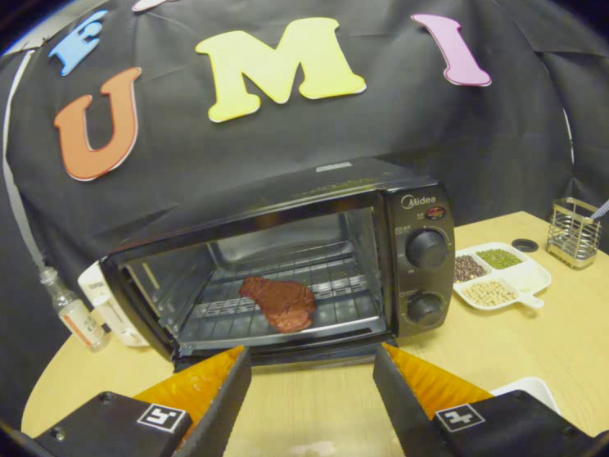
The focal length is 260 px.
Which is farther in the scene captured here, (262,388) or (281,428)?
(262,388)

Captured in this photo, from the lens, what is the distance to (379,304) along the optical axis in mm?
246

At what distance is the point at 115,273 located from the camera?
0.215 m

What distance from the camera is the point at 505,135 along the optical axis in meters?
0.524

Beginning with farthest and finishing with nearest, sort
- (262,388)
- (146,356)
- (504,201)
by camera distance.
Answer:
1. (504,201)
2. (146,356)
3. (262,388)

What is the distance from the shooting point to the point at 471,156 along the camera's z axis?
1.799 ft

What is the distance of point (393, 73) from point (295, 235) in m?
0.490

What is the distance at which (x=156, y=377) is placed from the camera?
0.258 meters

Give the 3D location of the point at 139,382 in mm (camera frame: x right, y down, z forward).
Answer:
(-237, 238, 249)

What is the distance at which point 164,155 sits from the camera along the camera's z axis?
0.527m

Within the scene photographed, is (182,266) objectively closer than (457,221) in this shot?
Yes

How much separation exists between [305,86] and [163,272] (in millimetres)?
506

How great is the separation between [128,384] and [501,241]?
69.7 cm

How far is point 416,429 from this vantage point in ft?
0.198

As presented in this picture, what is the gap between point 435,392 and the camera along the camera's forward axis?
0.077 meters

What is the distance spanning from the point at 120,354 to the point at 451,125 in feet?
2.884

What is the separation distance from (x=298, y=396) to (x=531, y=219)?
25.24 inches

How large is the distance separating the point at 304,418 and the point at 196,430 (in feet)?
0.599

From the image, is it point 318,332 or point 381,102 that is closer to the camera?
point 318,332

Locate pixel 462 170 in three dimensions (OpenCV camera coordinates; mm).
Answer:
(393, -175, 560)

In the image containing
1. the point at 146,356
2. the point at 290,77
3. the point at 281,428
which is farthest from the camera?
the point at 290,77

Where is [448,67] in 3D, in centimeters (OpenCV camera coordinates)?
(35.3, -48.3, 46.5)

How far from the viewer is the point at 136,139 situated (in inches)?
19.91
